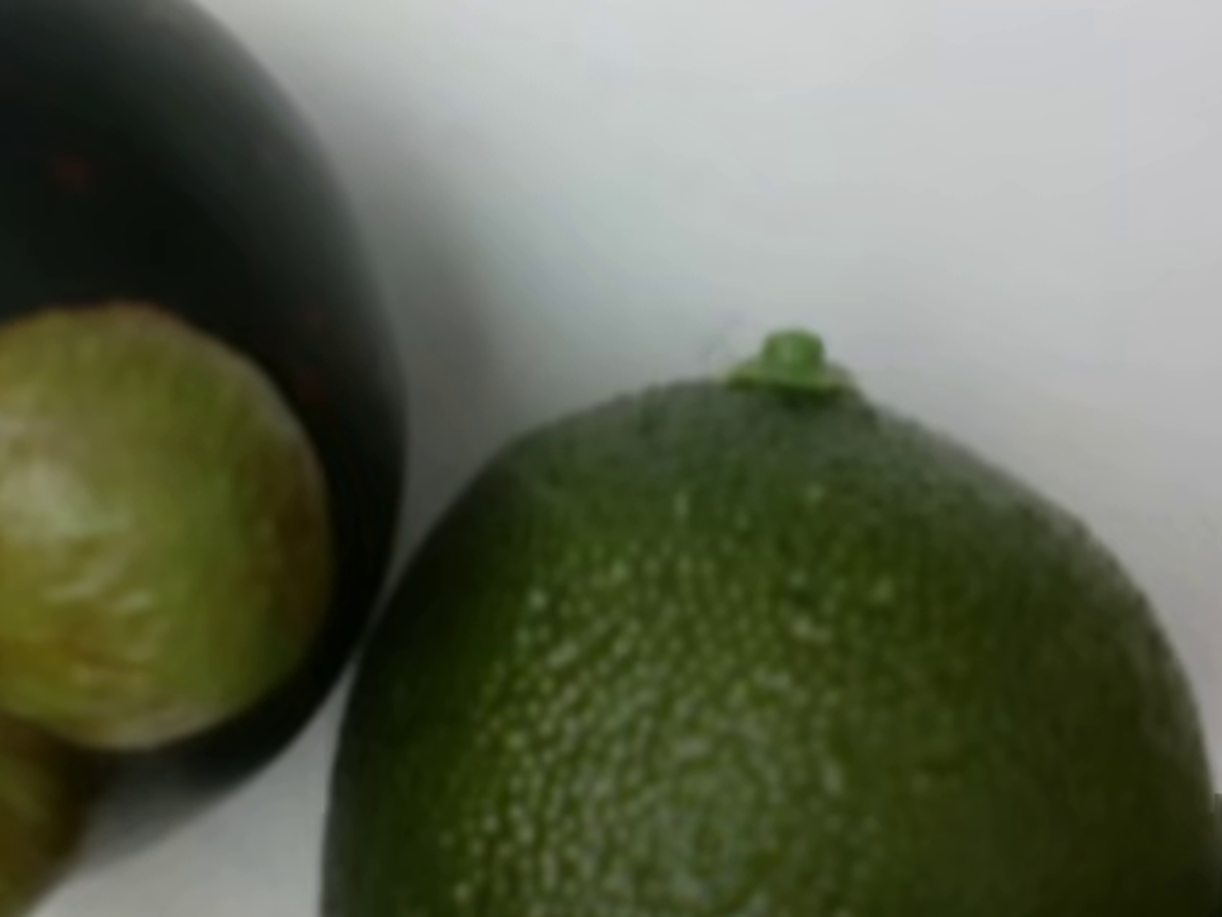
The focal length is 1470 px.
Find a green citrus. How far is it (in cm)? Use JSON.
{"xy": [770, 710], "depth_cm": 7.7}
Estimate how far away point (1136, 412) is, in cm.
13.3
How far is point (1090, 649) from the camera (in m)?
0.08
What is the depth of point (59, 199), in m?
0.08
